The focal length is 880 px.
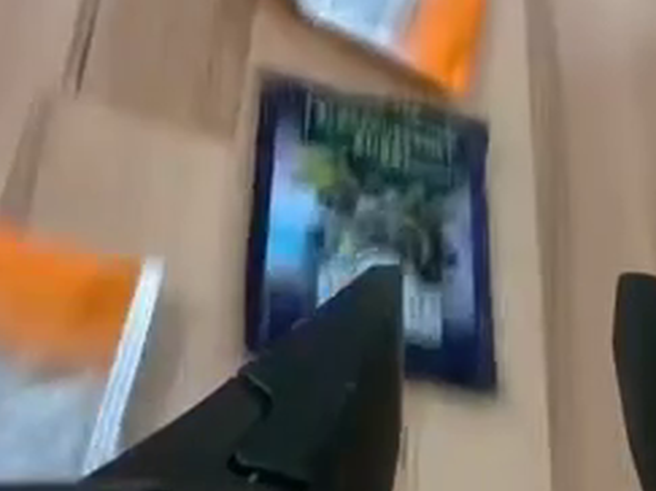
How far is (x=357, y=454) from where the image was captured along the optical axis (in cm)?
7.6

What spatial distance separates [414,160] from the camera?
22.4 cm

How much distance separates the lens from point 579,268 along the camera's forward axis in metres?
0.240

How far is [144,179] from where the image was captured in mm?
194

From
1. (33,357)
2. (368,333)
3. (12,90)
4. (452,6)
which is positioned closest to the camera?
(368,333)

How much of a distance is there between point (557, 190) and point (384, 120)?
59mm

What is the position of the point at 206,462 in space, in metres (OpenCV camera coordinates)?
(-0.008, 0.015, 0.064)

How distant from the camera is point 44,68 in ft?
0.636

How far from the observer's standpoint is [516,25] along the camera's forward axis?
0.270 m

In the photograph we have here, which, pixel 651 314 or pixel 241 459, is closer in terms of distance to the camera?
pixel 241 459

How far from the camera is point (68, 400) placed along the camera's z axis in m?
0.167

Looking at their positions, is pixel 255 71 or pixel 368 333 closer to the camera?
pixel 368 333

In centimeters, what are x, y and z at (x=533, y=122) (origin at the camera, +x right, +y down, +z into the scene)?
(6.2, -3.7, 25.6)

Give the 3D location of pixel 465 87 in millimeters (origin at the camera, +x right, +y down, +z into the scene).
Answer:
(39, -45, 244)

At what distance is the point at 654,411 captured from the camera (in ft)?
0.297

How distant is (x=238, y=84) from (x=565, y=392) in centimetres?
11.2

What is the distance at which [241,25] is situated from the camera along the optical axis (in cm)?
22.1

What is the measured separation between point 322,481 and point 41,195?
13.4 cm

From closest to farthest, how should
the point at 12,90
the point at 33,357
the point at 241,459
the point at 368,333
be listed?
the point at 241,459 → the point at 368,333 → the point at 33,357 → the point at 12,90

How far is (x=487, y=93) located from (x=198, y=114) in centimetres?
9.0

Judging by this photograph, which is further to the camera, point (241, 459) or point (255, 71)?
point (255, 71)

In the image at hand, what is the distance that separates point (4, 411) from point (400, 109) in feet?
0.392

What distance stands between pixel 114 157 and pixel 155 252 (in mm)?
23
